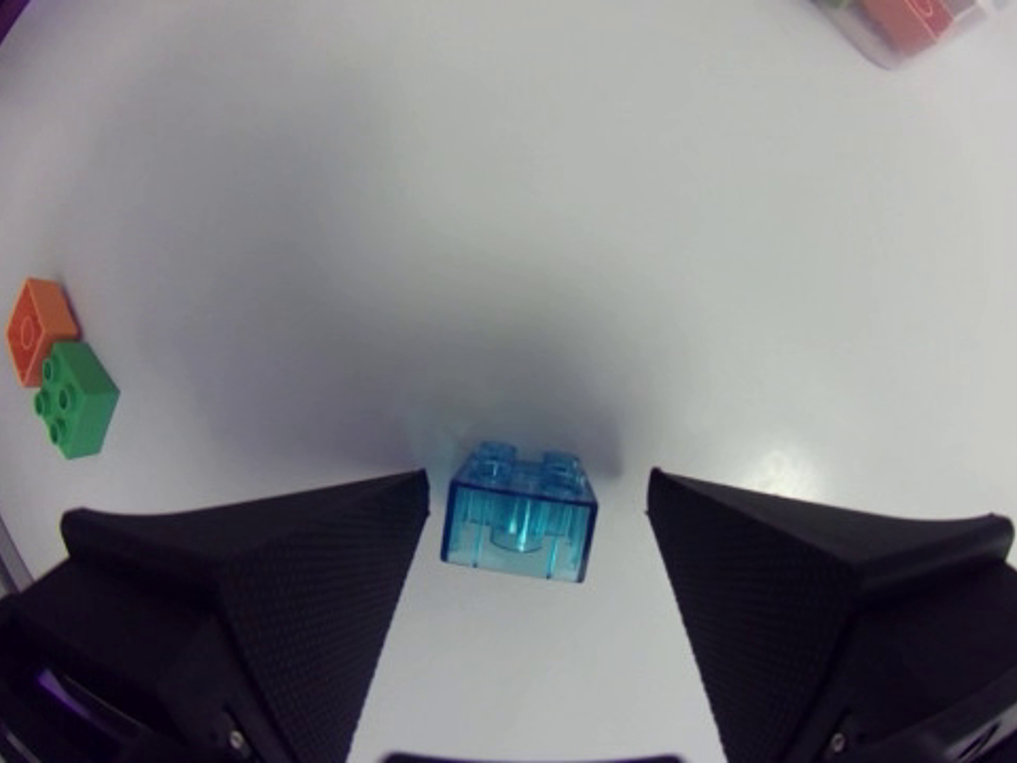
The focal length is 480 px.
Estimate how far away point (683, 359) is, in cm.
12.7
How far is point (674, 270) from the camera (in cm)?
12.7
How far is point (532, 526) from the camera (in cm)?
9.7
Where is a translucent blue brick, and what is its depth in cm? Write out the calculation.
Position in the image: (518, 509)
Edge pixels: (448, 500), (593, 522)
Span in pixels = sqrt((593 - 448)^2 + (522 - 500)^2) = 147 px
True span ≈ 3.1 cm
Depth = focal length * true span / span in pixels = 480 * 3.1 / 147 = 10.1 cm
